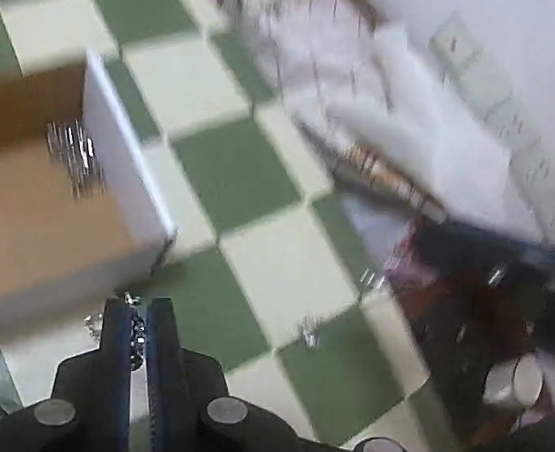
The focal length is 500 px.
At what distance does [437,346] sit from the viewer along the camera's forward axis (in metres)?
0.878

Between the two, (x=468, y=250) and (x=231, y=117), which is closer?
(x=468, y=250)

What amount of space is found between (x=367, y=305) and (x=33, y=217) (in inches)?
9.22

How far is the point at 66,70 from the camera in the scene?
10.19 inches

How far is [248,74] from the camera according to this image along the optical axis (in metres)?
0.389

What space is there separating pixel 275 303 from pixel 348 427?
0.099 meters

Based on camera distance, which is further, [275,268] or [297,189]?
[297,189]

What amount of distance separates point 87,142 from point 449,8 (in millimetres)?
738

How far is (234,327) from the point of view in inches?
12.18

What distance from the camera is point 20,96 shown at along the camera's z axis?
0.255 m

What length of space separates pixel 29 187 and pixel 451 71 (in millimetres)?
789

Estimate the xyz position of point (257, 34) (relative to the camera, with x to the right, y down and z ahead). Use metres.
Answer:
(-0.022, -0.287, 0.724)

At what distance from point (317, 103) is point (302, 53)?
0.256 ft

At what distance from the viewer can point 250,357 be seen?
0.307m

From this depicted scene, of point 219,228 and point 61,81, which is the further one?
point 219,228

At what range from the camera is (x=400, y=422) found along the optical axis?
0.332 m

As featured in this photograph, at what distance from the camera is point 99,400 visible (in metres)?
0.084

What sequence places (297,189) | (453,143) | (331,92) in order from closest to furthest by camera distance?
(297,189) → (453,143) → (331,92)

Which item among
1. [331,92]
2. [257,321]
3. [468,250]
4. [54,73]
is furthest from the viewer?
[331,92]

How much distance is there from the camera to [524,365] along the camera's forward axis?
828 millimetres

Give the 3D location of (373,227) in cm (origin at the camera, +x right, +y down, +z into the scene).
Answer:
(15.3, 0.4, 78.9)

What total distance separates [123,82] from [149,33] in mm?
57

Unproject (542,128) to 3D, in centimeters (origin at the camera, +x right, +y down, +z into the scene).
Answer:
(45.9, -14.4, 75.3)
